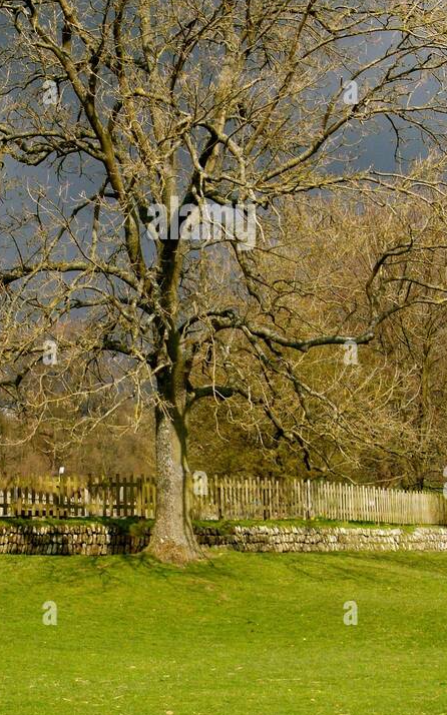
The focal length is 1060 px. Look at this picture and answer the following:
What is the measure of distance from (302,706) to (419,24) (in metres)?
14.0

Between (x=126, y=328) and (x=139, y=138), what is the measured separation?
3.70 metres

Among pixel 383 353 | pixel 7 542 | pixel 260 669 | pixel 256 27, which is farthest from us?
pixel 383 353

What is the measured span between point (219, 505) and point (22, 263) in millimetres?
10475

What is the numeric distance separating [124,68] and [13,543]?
1166cm

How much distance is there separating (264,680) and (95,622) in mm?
5766

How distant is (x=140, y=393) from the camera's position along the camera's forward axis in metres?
18.8

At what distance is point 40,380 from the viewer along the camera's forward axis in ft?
64.8

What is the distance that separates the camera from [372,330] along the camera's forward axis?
23.1 m

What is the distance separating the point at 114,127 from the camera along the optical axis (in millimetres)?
22254

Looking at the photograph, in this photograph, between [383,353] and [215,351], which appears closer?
[215,351]

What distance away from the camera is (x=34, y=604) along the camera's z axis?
20650 millimetres

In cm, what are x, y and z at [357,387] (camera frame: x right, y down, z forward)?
(314, 68, 2517)

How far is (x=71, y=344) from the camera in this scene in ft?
68.9

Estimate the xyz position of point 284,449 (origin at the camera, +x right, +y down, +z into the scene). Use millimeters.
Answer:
(1914, 2878, 34026)

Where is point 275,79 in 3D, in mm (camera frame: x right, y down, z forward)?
(1115, -5984, 22488)

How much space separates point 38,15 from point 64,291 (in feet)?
22.4

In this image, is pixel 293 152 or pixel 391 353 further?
pixel 391 353

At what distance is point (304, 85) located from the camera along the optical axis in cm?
2199

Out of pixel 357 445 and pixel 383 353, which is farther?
pixel 383 353

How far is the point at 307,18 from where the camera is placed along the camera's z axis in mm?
22103

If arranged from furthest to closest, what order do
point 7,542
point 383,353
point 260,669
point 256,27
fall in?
point 383,353 > point 7,542 > point 256,27 > point 260,669

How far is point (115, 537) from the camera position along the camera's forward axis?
26083 mm
